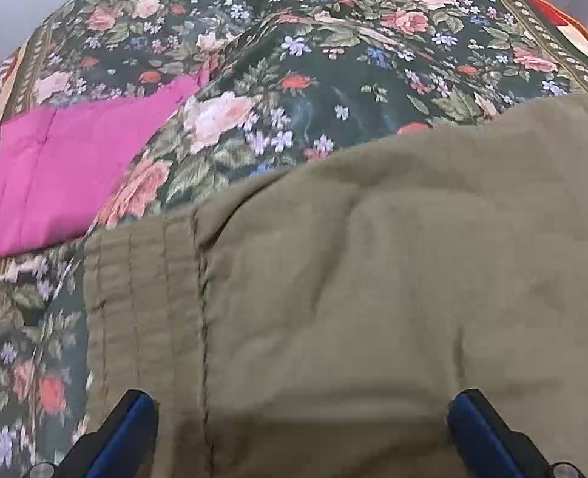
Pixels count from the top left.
Between the point at (391, 222) and the floral bedspread located at (302, 22), which is at greater depth?
floral bedspread located at (302, 22)
Find the depth of the point at (209, 3). (Unit: cm)
44.1
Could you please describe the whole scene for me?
An olive-brown piece of fabric with a stitched band along one edge lies in front of the gripper's two fingers. Behind it is a dark cloth printed with pink, red and white flowers and green leaves. A bright pink piece of fabric rests on the left.
Tell me the distance from the viewpoint to the point at (350, 365). (Unit: cm)
11.1
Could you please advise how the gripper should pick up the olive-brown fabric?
Pinch a fold of it gently and lift slowly, so that the cloth beneath isn't caught as well.
Is the separation between the folded pink garment located at (77, 168) and the camera under 10 centimetres? (Y/N)
N
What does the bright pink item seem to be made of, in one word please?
Fabric
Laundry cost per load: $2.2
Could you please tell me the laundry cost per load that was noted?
The laundry cost is $2.2 per load.
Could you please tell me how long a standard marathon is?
About 42.2 kilometres
